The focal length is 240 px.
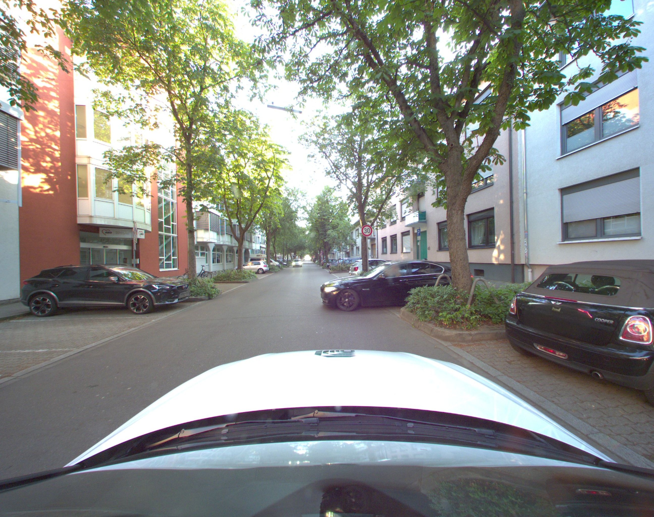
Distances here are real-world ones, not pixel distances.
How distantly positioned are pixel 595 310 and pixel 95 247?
19025 millimetres

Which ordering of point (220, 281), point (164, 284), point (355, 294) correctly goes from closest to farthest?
point (355, 294) < point (164, 284) < point (220, 281)

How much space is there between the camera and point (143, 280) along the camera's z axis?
26.2 ft

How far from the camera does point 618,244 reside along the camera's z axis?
23.4ft

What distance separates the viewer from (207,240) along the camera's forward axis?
24.1 metres

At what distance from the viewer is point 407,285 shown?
287 inches

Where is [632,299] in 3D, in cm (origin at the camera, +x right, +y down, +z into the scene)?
(310, 42, 251)

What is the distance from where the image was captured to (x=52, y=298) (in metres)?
7.40

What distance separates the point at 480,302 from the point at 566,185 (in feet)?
23.2

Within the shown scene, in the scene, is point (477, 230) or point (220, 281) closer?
point (477, 230)

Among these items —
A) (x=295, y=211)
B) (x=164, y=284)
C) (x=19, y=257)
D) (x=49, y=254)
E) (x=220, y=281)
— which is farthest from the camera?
(x=295, y=211)

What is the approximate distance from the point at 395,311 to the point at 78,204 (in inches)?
606

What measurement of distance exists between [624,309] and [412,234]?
19.1 metres

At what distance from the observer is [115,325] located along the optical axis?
6.29m

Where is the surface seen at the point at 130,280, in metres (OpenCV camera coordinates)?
(-6.34, 0.73, 7.71)

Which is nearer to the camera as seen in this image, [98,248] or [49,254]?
[49,254]

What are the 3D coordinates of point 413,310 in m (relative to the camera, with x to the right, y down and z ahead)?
(2.01, 1.29, 6.03)

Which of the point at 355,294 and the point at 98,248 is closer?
the point at 355,294

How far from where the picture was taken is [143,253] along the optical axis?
1648 cm

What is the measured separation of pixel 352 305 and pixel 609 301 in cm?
522

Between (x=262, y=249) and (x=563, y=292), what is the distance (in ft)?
192

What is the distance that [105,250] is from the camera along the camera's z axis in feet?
52.3

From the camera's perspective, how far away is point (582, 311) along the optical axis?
2717mm
